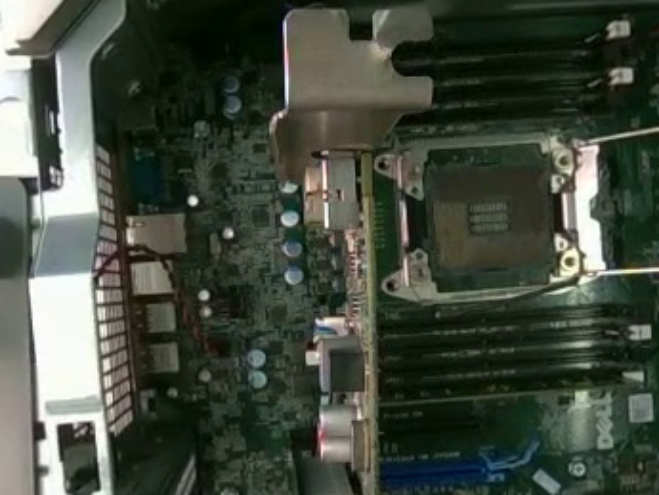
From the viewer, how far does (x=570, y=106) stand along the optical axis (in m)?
0.36

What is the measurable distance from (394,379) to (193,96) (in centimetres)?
15.9

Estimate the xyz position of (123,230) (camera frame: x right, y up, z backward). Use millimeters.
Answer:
(-86, 7, -313)

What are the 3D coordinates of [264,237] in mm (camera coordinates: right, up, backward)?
(-30, 4, -347)

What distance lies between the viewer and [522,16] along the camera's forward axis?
357mm

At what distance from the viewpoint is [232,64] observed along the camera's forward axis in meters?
0.35

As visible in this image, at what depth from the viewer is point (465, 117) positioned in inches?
13.97

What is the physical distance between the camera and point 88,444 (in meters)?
0.19

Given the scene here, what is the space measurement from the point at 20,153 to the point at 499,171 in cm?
22.7

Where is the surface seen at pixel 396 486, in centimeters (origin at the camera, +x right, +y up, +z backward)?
(3.1, -11.1, -34.2)

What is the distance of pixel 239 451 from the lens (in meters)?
0.34

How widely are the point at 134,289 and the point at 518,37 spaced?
20.8 cm

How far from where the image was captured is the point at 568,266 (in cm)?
35.2

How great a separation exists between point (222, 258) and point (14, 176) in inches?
4.30

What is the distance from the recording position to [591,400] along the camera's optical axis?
0.35m

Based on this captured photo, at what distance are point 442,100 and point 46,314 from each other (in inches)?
8.66

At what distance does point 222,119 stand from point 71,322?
0.571ft

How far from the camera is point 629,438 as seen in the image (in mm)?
354
